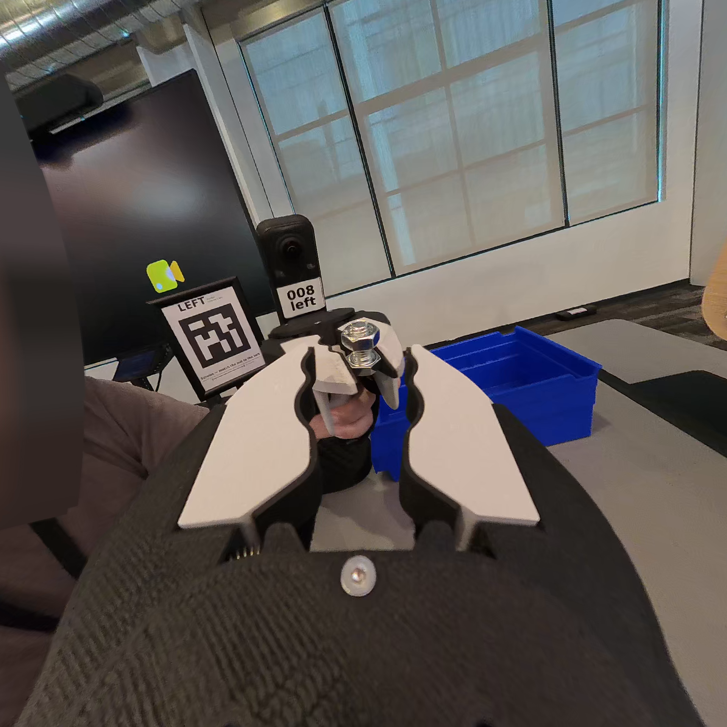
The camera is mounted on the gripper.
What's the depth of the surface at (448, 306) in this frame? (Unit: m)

2.879 m

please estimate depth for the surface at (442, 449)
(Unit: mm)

78 mm

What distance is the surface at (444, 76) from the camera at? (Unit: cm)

236.8 cm

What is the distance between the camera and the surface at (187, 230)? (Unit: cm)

137.1 cm

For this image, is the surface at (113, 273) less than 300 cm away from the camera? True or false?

True

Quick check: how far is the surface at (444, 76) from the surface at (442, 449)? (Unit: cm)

326.7 cm

